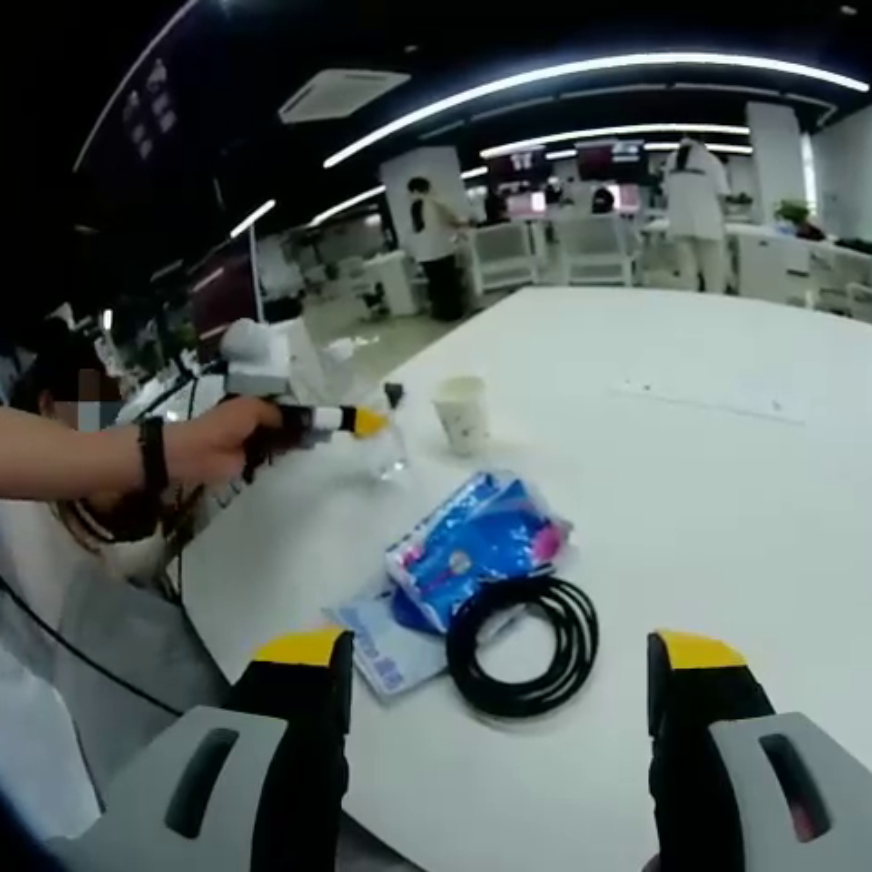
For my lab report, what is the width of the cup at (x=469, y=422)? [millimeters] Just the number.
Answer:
53
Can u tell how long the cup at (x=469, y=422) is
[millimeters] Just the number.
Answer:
99
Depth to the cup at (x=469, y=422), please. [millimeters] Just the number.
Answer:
448
